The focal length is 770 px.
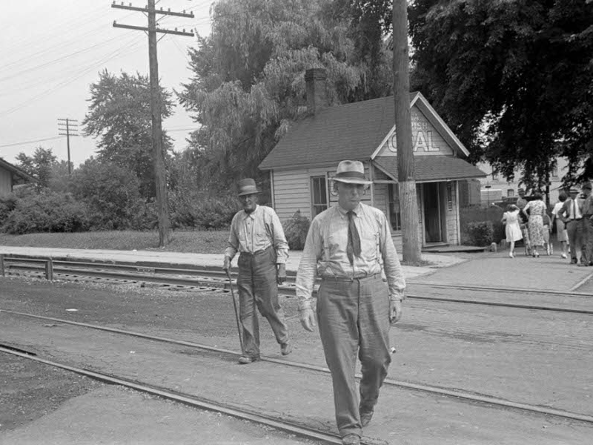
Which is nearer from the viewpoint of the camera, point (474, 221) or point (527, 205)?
point (527, 205)

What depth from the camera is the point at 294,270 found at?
18.0 metres

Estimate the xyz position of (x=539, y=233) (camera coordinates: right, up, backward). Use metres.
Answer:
(6.53, -0.29, -20.87)

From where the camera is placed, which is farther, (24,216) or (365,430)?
(24,216)

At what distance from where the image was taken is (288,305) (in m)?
13.1

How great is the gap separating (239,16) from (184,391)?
111 ft

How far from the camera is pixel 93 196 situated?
3879 cm

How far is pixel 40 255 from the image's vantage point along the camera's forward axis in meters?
27.9

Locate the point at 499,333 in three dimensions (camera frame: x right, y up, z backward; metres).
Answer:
(2.58, -1.41, -9.87)

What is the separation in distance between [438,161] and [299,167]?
4.65 meters

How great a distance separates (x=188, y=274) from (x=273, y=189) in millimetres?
9897

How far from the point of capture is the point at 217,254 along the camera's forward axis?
2532cm

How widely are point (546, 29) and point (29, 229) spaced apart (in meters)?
26.9

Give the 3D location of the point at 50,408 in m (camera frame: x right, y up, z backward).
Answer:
(-2.22, -1.68, -6.97)

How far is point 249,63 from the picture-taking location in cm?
4072

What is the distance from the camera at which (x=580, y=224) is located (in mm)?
17512

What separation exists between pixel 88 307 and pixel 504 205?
4141cm

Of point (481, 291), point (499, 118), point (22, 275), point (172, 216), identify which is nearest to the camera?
point (481, 291)

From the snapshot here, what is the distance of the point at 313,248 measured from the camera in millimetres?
5783

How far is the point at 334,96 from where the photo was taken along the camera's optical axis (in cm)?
3840

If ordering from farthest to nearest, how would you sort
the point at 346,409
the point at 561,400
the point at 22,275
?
the point at 22,275
the point at 561,400
the point at 346,409

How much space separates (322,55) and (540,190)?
12847 mm

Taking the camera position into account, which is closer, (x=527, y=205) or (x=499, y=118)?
(x=527, y=205)
